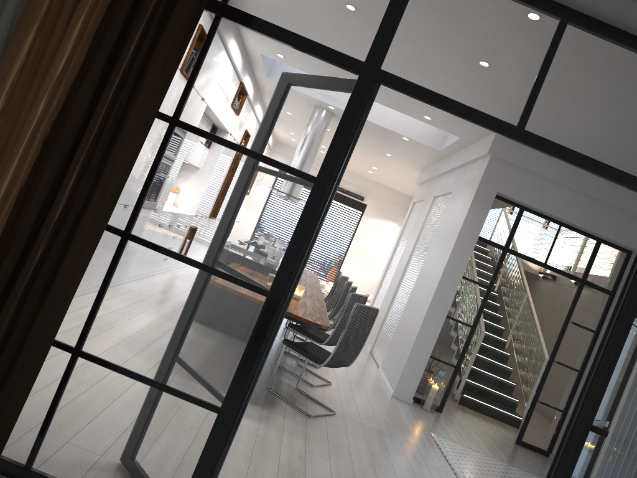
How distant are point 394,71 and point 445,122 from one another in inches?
191

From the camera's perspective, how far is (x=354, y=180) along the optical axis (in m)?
14.8

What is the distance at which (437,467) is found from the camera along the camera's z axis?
460cm

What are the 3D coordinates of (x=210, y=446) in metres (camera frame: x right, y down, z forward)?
(-0.45, 0.92, 2.28)

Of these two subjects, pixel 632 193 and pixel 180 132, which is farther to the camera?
pixel 632 193

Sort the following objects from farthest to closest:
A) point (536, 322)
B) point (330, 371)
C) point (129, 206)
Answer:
point (536, 322) > point (330, 371) > point (129, 206)

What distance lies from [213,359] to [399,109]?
5.59 metres

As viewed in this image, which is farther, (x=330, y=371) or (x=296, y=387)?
(x=330, y=371)

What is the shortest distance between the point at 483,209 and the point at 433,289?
3.67ft

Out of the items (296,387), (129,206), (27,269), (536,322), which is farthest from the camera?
(536,322)

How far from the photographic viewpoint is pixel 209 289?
7.54 feet

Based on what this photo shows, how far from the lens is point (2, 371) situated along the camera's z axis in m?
1.93

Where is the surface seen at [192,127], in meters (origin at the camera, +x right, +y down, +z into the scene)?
(-0.53, -0.41, 2.30)

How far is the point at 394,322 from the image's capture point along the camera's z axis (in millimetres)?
8058

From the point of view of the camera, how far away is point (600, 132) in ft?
7.67

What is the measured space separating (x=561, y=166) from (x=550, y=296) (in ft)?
18.9

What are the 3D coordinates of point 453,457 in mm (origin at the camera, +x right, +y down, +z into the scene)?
(1221, 2108, 5000)

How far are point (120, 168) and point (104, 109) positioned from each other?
0.72 ft

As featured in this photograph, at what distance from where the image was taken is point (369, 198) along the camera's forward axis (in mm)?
14896

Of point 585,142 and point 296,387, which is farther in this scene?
point 296,387

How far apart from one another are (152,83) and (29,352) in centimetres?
101

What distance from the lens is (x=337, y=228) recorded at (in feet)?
50.0

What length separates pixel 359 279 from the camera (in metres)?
14.9
